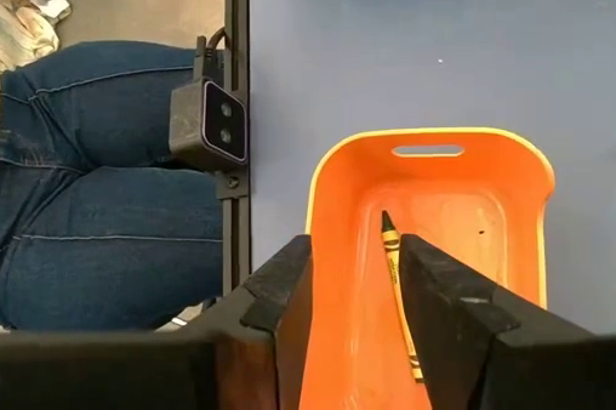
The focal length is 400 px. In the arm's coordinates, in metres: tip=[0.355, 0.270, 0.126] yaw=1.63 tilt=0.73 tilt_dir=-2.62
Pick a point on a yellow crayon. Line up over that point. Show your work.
Yellow crayon: at (389, 235)
Going straight down, the gripper lands at: (424, 279)
Offset right in the picture ≈ -0.017 m
Offset up in the picture ≈ 0.024 m
Picture right, in the arm's axes = (cos(yaw), sin(yaw)) = (cos(1.63), sin(1.63)) = (-0.059, 0.998)
Picture up, in the arm's axes = (-sin(yaw), cos(yaw)) = (-0.998, -0.059)
Move = offset right × picture right + offset up × picture up = -0.017 × (-0.059, 0.998) + 0.024 × (-0.998, -0.059) = (-0.023, -0.018) m
New position = tip + move = (0.355, 0.270) + (-0.023, -0.018) = (0.332, 0.252) m
Distance to move = √((-0.023)² + (-0.018)²) = 0.029 m
Lined up to begin with (within 0.02 m)? 0.029 ≥ 0.02, so no
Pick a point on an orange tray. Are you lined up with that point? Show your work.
Orange tray: at (462, 198)
Going straight down, the gripper lands at: (424, 279)
Offset right in the picture ≈ 0.025 m
Offset up in the picture ≈ 0.043 m
Picture right, in the arm's axes = (cos(yaw), sin(yaw)) = (cos(1.63), sin(1.63)) = (-0.059, 0.998)
Picture up, in the arm's axes = (-sin(yaw), cos(yaw)) = (-0.998, -0.059)
Move = offset right × picture right + offset up × picture up = 0.025 × (-0.059, 0.998) + 0.043 × (-0.998, -0.059) = (-0.044, 0.022) m
New position = tip + move = (0.355, 0.270) + (-0.044, 0.022) = (0.311, 0.292) m
Distance to move = √((-0.044)² + 0.022²) = 0.049 m
Lined up (within 0.02 m)? 0.049 ≥ 0.02, so no
